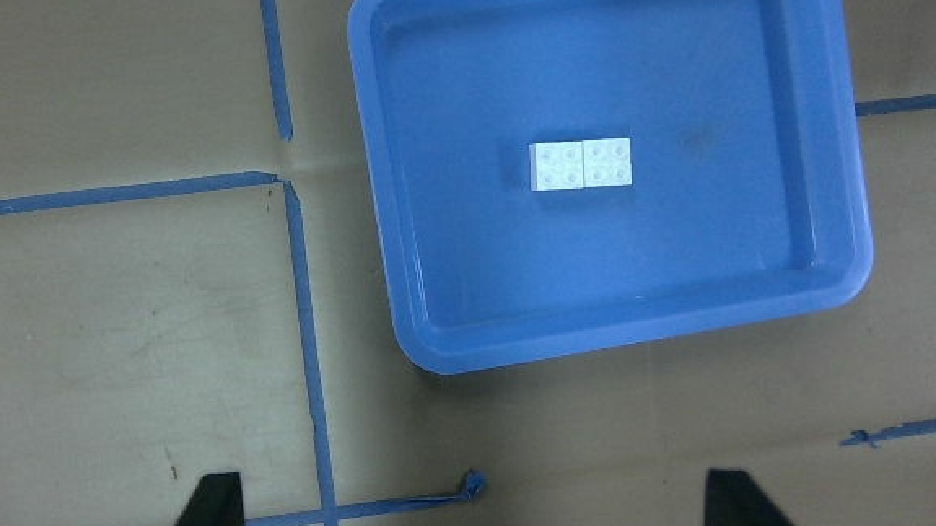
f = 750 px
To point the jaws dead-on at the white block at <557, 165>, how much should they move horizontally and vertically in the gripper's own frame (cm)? Right 8.1 cm; up 4.9 cm
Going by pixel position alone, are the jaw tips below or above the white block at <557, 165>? Below
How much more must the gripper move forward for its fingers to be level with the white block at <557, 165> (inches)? 14.1 in
